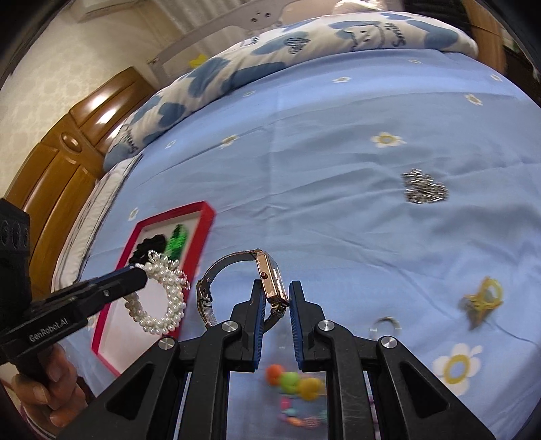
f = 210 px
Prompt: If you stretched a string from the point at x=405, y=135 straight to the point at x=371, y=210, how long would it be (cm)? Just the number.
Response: 15.7

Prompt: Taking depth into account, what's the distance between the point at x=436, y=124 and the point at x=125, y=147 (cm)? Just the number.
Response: 117.1

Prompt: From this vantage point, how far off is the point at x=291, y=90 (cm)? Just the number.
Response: 47.9

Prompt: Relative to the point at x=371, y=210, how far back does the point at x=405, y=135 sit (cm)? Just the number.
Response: 3.5

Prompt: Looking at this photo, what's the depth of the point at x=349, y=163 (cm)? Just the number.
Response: 25.8

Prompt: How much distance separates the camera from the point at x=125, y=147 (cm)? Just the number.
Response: 77.4

